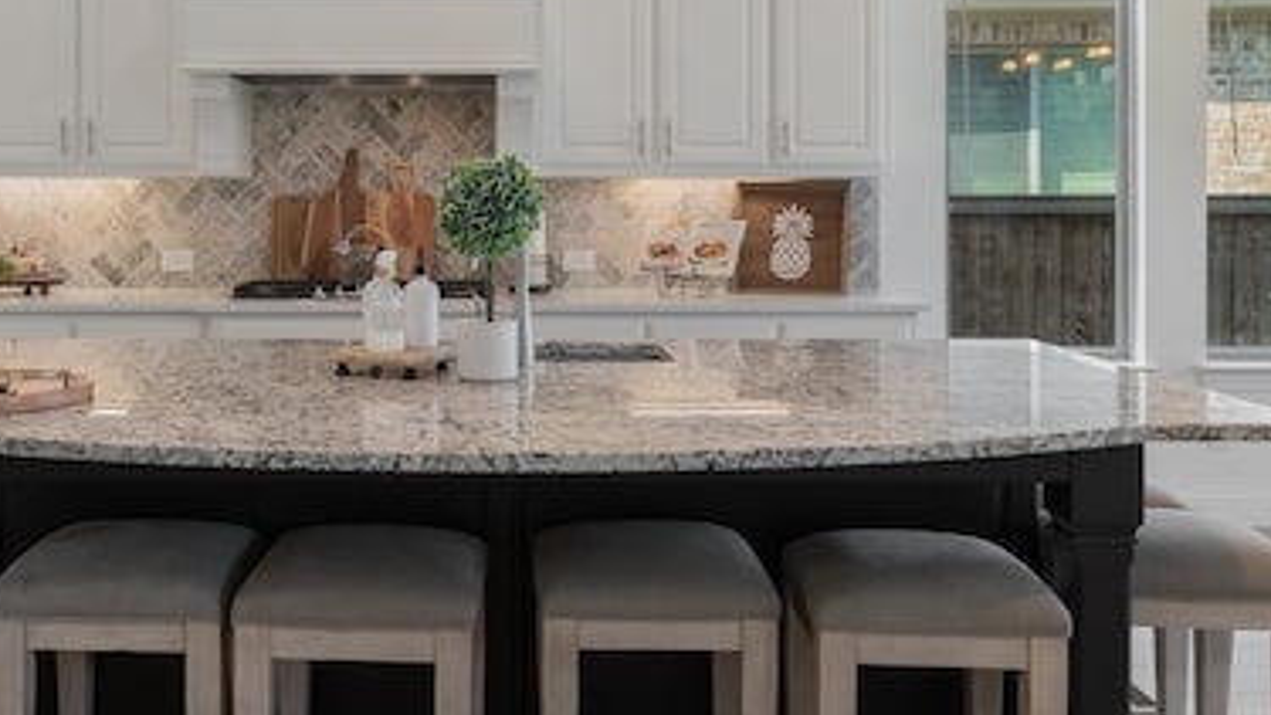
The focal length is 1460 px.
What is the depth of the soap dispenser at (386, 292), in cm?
300.0
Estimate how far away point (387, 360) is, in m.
2.873
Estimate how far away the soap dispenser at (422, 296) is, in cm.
301.8
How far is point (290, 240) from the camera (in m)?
5.309
